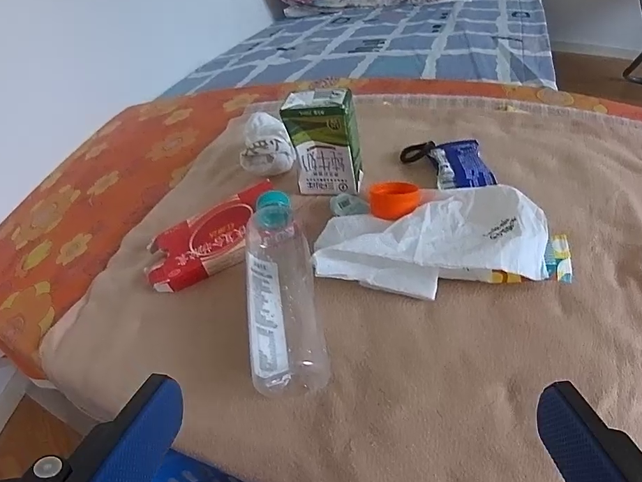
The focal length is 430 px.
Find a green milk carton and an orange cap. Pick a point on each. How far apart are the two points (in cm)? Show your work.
Green milk carton: at (324, 140), depth ≈ 40.4 cm
Orange cap: at (392, 198), depth ≈ 37.8 cm
Difference across the image ≈ 8.6 cm
Depth difference = 40.4 - 37.8 = 2.6 cm
Total distance = √(difference across the image² + depth difference²) = √(8.6² + 2.6²) = 9.0 cm
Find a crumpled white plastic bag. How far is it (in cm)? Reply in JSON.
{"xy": [437, 235], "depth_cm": 33.3}
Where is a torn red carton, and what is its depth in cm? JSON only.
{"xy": [207, 243], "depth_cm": 39.2}
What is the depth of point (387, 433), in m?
0.26
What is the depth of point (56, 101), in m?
0.76
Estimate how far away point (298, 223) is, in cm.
42.8
